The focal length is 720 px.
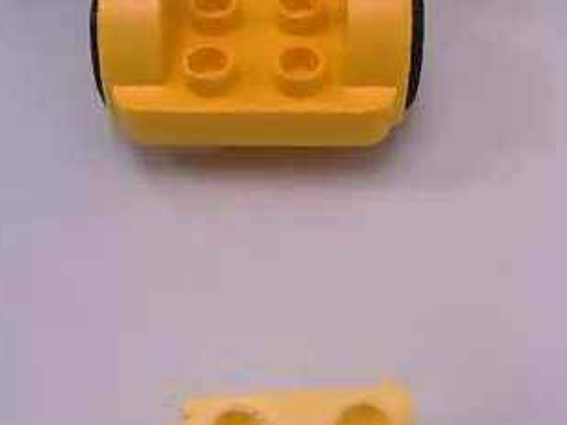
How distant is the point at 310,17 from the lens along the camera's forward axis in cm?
13.4

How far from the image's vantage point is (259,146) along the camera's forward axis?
148 millimetres

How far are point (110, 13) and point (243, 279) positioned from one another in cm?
5.3

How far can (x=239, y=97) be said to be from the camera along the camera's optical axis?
0.128 m

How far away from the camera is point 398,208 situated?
139 millimetres

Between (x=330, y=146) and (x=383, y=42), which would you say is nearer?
(x=383, y=42)

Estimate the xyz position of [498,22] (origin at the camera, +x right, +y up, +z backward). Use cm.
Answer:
(5.0, 4.4, -17.0)

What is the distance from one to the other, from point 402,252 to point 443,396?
0.093ft

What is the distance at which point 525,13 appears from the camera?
172 mm

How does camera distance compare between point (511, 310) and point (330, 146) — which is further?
point (330, 146)

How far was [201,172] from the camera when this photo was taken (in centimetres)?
14.5

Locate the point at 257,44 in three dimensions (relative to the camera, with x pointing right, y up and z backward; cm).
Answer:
(-0.5, 3.1, -13.5)

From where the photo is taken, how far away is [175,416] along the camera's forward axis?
115mm

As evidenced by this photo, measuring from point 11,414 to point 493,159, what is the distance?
103 millimetres

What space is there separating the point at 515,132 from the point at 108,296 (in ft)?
0.291

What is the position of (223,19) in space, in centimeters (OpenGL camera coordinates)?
(-1.1, 3.6, -13.4)

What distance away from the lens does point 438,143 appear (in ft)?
0.488

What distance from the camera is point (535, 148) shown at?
14.8 cm

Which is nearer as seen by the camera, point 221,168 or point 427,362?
point 427,362

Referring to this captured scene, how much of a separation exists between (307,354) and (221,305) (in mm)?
18

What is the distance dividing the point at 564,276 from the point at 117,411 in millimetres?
83
